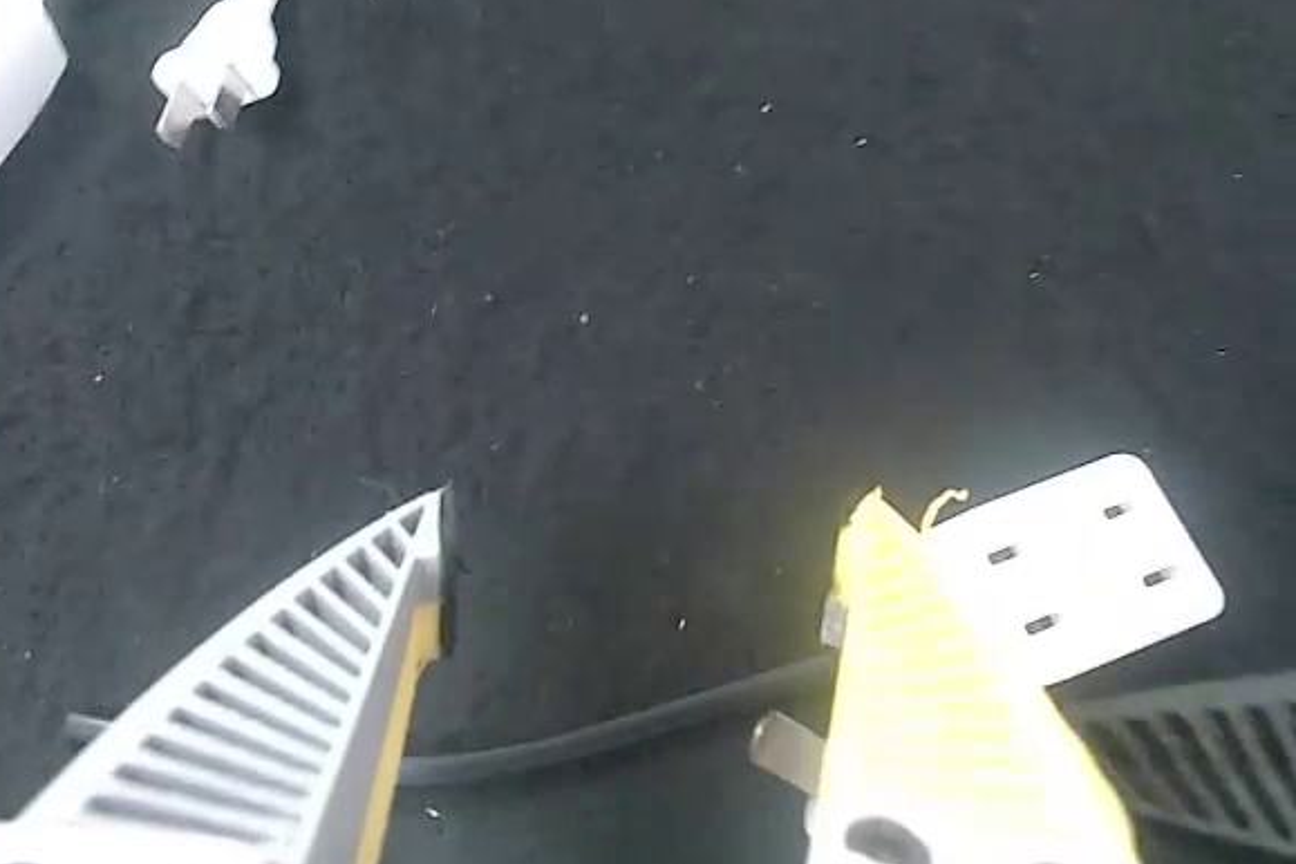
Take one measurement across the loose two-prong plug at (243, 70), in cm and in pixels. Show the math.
True size ≈ 2.1 cm
Opposite edges: (195, 25), (270, 95)
Size in the image = √((270 − 195)² + (95 − 25)²) = 103 px
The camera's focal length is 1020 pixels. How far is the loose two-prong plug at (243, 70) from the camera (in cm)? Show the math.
Depth = focal length × true size ÷ size in the image = 1020 × 2.1 ÷ 103 = 20.8 cm
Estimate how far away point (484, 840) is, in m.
0.161
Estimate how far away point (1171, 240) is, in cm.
22.1
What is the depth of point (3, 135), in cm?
20.1
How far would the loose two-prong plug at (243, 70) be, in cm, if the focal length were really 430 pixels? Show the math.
Depth = focal length × true size ÷ size in the image = 430 × 2.1 ÷ 103 = 8.8 cm
